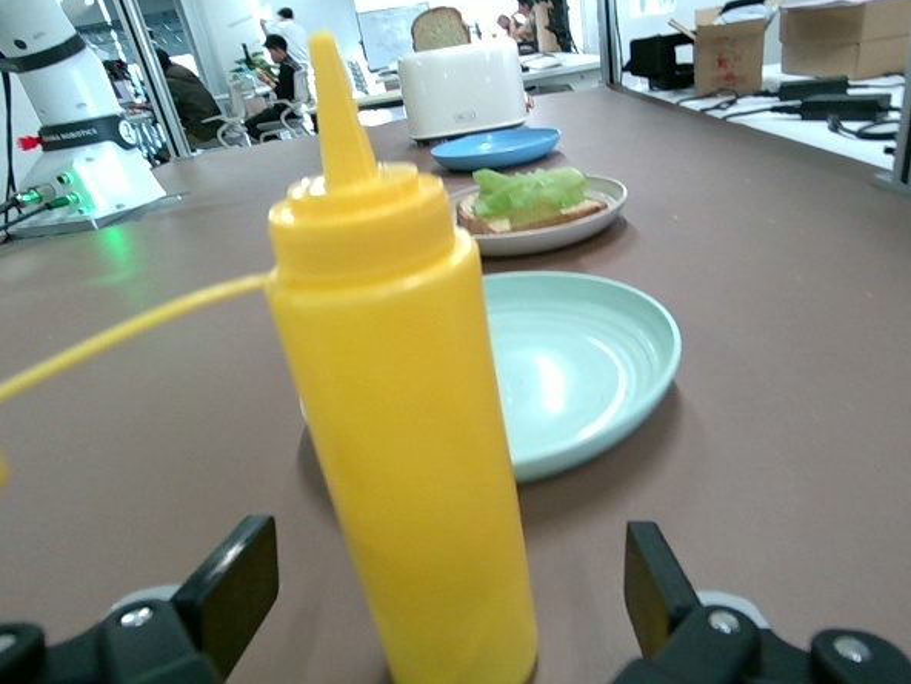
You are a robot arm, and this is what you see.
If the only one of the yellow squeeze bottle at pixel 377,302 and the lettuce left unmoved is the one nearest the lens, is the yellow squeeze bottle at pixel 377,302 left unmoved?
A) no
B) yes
B
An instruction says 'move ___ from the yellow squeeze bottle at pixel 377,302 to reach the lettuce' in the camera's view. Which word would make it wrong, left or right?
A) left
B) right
A
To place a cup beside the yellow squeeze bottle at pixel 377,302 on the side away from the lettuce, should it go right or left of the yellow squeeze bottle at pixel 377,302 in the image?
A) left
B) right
A
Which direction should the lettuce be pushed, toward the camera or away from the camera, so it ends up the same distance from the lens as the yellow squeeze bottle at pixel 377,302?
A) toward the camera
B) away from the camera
A
